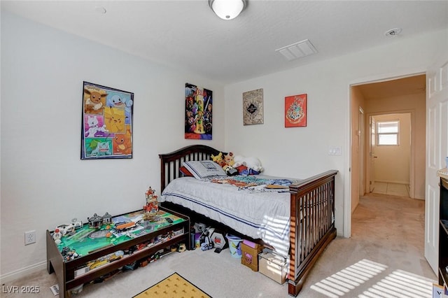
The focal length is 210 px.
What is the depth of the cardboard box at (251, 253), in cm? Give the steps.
Opposite edges: (251, 241), (252, 270)
True span: about 28.1 cm
Apparent span = sqrt((252 - 251)^2 + (270 - 241)^2) = 29 px
Distance from the camera = focal length * true span / apparent span = 210 * 28.1 / 29 = 203.5 cm
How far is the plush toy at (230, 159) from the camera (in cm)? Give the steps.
Opposite edges: (229, 151), (229, 166)
True span: about 25.3 cm
Apparent span = 166 - 151 = 15 px
Distance from the camera = focal length * true span / apparent span = 210 * 25.3 / 15 = 354.2 cm
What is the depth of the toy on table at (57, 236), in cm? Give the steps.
Opposite edges: (58, 228), (56, 244)
True span: about 15.2 cm
Apparent span = sqrt((58 - 56)^2 + (244 - 228)^2) = 16 px
Distance from the camera = focal length * true span / apparent span = 210 * 15.2 / 16 = 199.5 cm
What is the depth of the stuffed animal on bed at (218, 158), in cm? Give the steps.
Opposite edges: (221, 152), (221, 167)
True span: about 26.3 cm
Apparent span = 167 - 152 = 15 px
Distance from the camera = focal length * true span / apparent span = 210 * 26.3 / 15 = 368.2 cm
